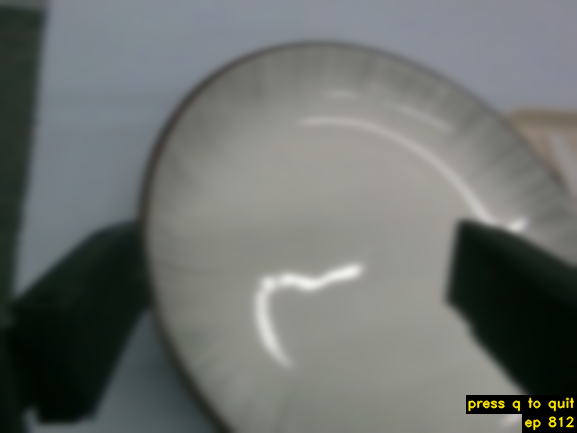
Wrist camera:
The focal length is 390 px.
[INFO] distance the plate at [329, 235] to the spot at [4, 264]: 754 mm
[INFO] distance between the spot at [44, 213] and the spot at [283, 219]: 91 mm
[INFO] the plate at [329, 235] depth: 166 mm
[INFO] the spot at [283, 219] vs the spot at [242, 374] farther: the spot at [283, 219]
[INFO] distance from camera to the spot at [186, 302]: 119 mm
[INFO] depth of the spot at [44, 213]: 136 mm
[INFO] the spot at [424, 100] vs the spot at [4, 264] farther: the spot at [4, 264]
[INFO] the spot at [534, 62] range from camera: 285 mm
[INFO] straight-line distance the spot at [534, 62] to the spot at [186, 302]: 295 mm
